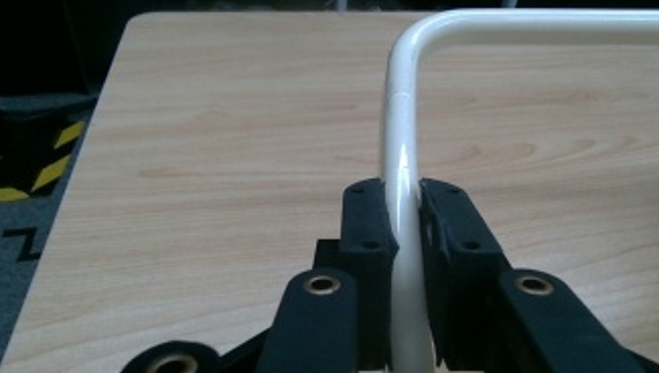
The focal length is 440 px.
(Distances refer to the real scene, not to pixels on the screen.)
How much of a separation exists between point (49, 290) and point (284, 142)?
0.15m

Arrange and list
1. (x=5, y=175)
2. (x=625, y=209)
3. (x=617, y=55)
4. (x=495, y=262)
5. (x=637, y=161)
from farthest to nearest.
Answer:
1. (x=5, y=175)
2. (x=617, y=55)
3. (x=637, y=161)
4. (x=625, y=209)
5. (x=495, y=262)

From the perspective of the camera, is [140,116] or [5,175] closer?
[140,116]

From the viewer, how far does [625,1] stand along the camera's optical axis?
2.04 metres

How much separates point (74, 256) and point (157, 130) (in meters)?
0.10

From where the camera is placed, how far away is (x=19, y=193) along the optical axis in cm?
107.9

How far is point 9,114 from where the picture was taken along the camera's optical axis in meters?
1.24

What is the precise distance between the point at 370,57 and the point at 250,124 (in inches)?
5.48

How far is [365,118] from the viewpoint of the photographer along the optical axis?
315mm

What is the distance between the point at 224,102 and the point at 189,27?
130 mm

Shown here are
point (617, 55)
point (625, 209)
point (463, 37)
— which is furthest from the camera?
point (617, 55)

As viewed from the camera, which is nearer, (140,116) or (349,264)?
(349,264)

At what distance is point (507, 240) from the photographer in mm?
236

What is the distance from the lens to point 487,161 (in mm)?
286

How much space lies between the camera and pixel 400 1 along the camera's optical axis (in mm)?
2083

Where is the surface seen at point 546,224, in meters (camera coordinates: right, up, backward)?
(0.126, -0.022, -0.246)

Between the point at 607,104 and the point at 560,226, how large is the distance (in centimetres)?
16.8

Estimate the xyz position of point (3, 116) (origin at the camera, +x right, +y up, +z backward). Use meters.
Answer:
(-0.846, 0.181, -1.196)

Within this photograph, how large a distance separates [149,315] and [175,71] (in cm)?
21.4

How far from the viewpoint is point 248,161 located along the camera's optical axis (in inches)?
10.86

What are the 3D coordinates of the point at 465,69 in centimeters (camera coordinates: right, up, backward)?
(11.8, 10.1, -37.7)

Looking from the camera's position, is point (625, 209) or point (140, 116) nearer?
point (625, 209)

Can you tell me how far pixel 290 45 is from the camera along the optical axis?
15.46 inches
